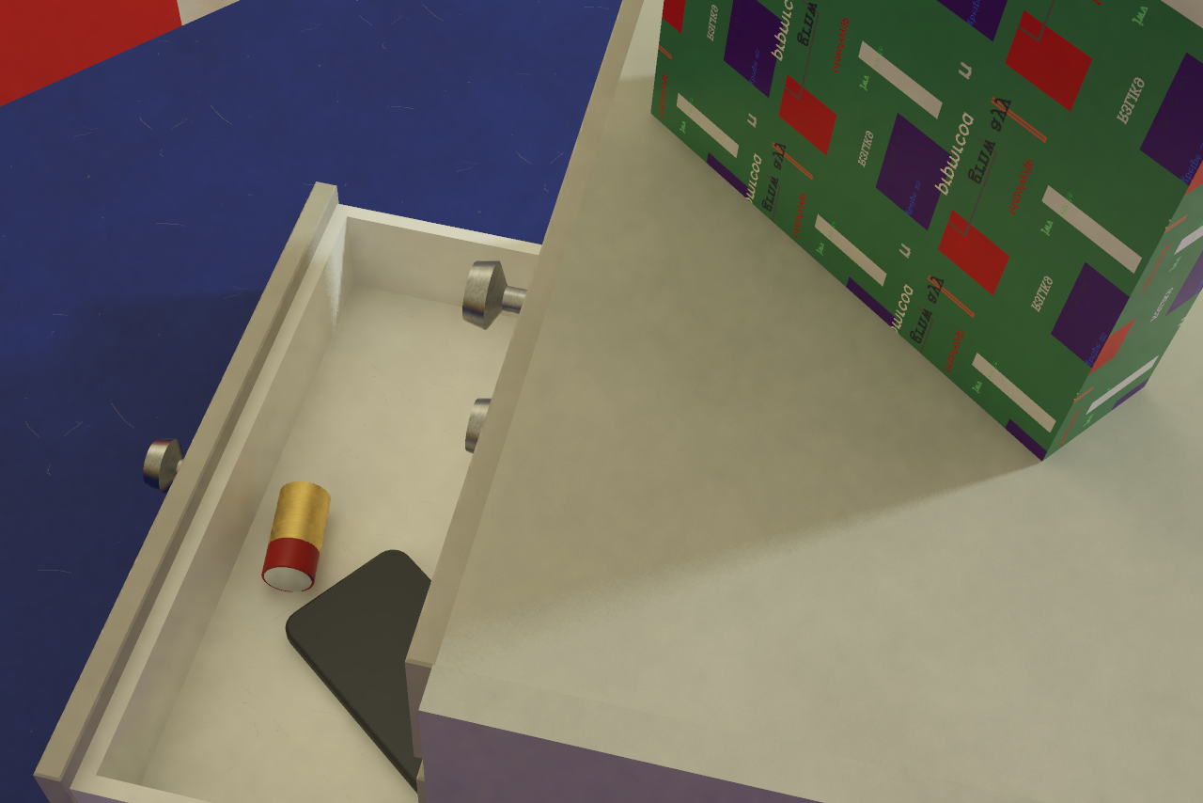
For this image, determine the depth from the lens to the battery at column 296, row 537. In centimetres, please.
The battery at column 296, row 537 sits about 72.3cm away.
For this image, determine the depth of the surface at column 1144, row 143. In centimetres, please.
The surface at column 1144, row 143 sits about 38.3cm away.
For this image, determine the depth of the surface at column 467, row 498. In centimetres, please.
The surface at column 467, row 498 sits about 47.6cm away.
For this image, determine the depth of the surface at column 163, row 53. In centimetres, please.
The surface at column 163, row 53 sits about 99.4cm away.
